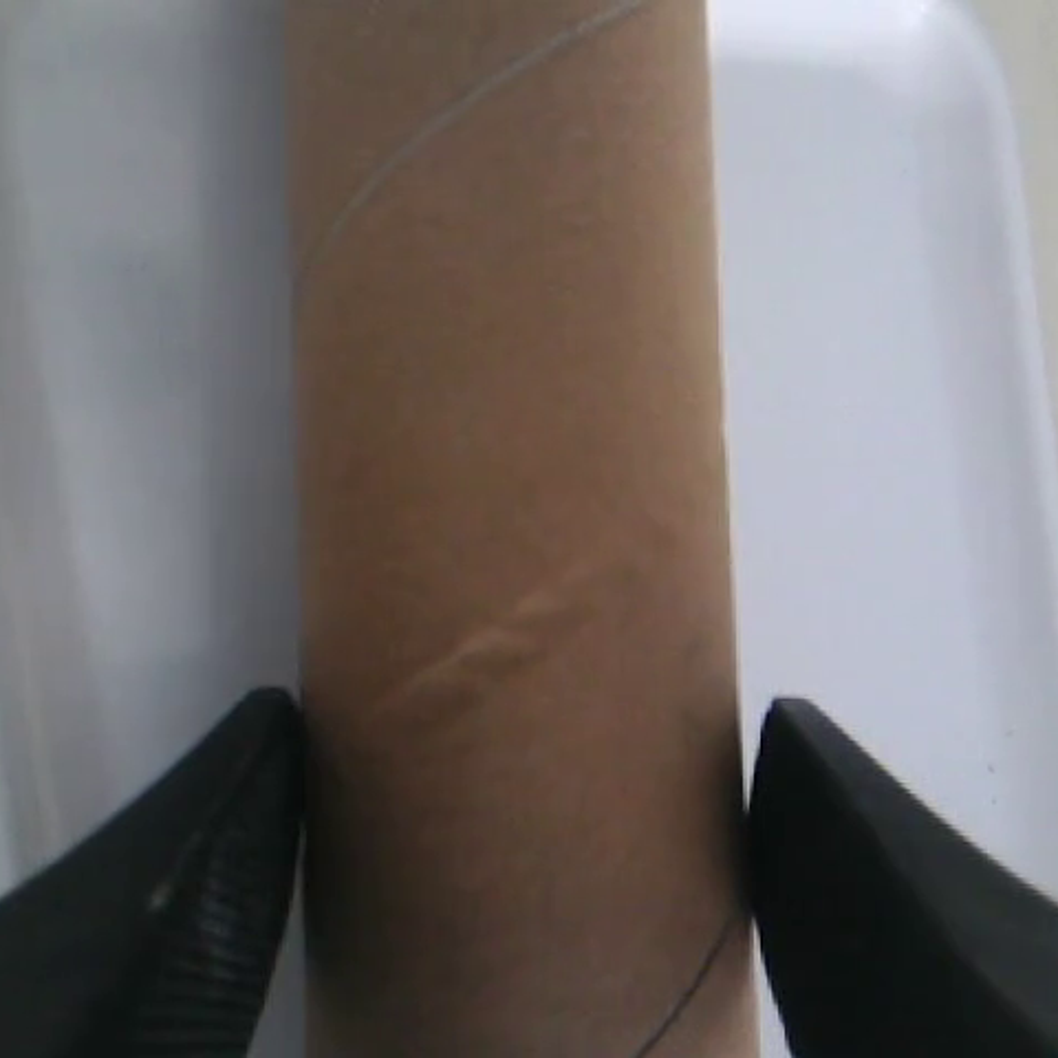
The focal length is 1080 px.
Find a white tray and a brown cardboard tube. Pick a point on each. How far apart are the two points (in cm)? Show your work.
White tray: pixel (62, 170), depth ~ 13.7 cm
Brown cardboard tube: pixel (523, 891), depth ~ 10.7 cm
Offset in the image plane ~ 9.8 cm
Depth offset = 13.7 - 10.7 = 3.0 cm
Distance = sqrt(offset in the image plane**2 + depth offset**2) = sqrt(9.8**2 + 3.0**2) = 10.2 cm
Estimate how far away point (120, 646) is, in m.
0.14
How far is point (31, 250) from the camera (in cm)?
13.4
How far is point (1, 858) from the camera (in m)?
0.13
